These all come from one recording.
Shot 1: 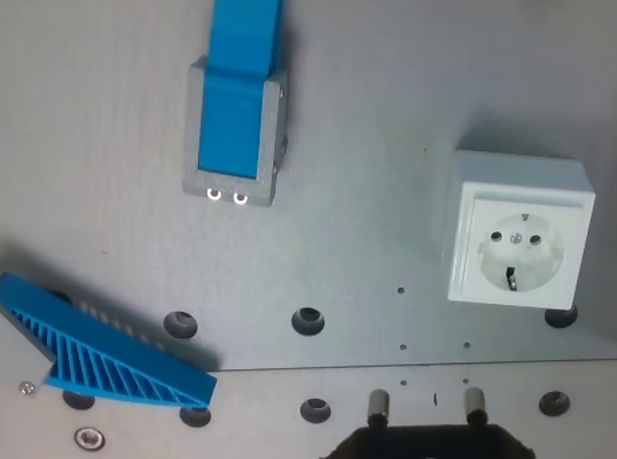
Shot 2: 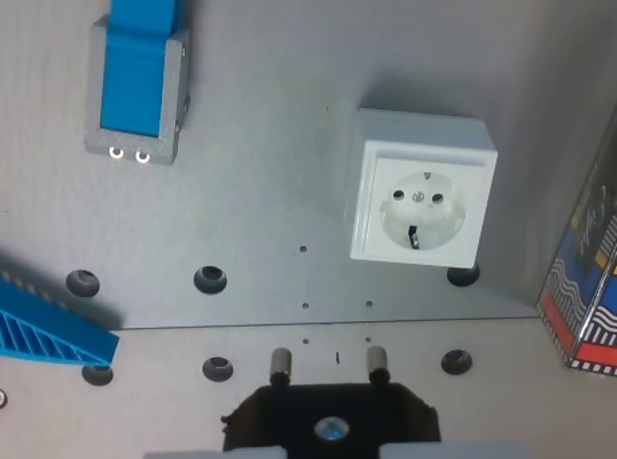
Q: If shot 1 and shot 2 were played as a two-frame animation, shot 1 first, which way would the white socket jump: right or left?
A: Left.
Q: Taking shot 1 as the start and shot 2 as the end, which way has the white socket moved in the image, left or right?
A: Left.
